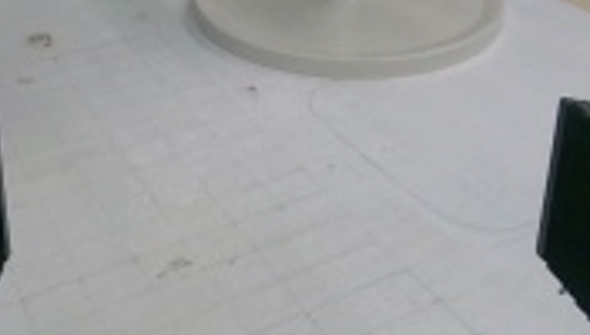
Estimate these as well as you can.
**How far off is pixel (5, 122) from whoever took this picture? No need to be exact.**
That's 15 inches.

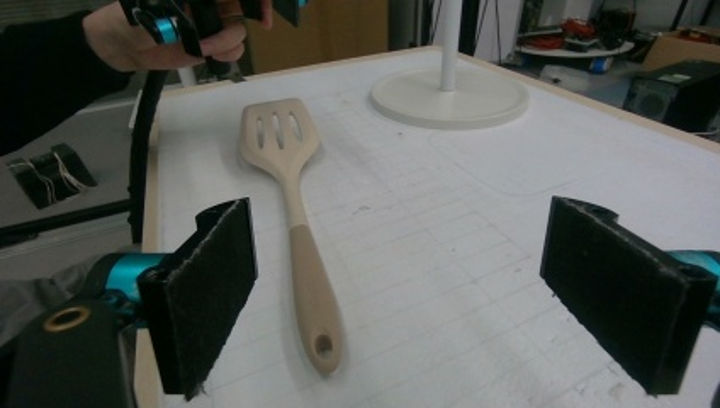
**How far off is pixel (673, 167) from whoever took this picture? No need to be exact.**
That's 13 inches.

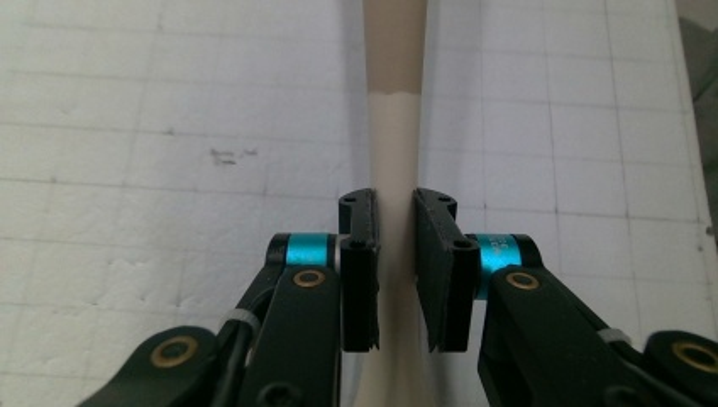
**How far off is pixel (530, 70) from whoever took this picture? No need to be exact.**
That's 5 inches.

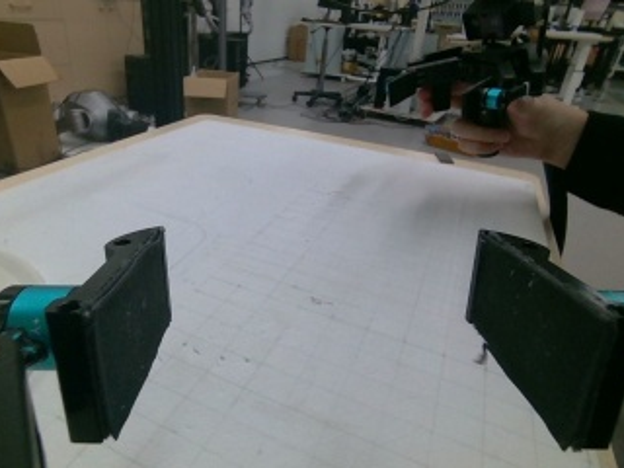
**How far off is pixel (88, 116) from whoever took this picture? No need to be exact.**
That's 88 inches.

